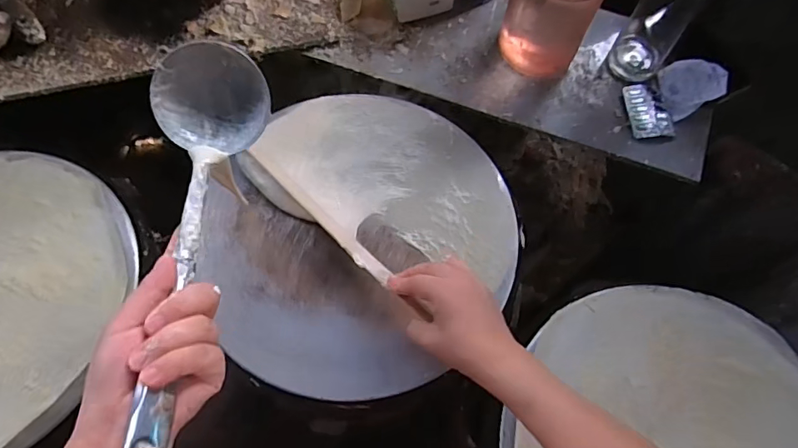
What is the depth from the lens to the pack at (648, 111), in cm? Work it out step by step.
Edge pixels: (640, 83), (655, 137)
Actual span across the line of sight ≈ 7.3 cm
Span in the image = √((655 - 640)² + (137 - 83)²) = 56 px
Focal length ≈ 490 px
Depth = focal length · actual span / span in the image = 490 · 7.3 / 56 = 63.9 cm
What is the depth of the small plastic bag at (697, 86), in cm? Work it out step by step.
Edge pixels: (662, 106), (725, 69)
Actual span across the line of sight ≈ 9.3 cm
Span in the image = √((725 - 662)² + (106 - 69)²) = 73 px
Depth = focal length · actual span / span in the image = 490 · 9.3 / 73 = 62.4 cm
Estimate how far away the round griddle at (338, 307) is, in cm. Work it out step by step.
Edge pixels: (201, 249), (519, 247)
Actual span across the line of sight ≈ 35.7 cm
Span in the image = √((519 - 201)² + (249 - 247)²) = 318 px
Depth = focal length · actual span / span in the image = 490 · 35.7 / 318 = 55.0 cm
